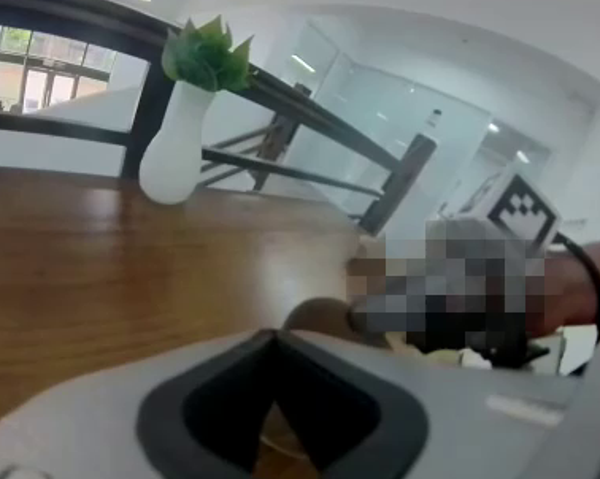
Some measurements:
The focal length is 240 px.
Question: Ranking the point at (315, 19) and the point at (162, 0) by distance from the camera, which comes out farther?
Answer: point at (162, 0)

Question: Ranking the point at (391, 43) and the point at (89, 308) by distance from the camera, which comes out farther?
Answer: point at (391, 43)

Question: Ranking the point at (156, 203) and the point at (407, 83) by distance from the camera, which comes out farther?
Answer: point at (407, 83)

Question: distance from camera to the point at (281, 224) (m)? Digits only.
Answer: 0.56

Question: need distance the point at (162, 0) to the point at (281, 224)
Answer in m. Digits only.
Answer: 7.14

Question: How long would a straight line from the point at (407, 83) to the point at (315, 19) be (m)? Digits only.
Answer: 1.73

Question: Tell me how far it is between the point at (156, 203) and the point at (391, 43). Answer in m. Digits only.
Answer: 4.56

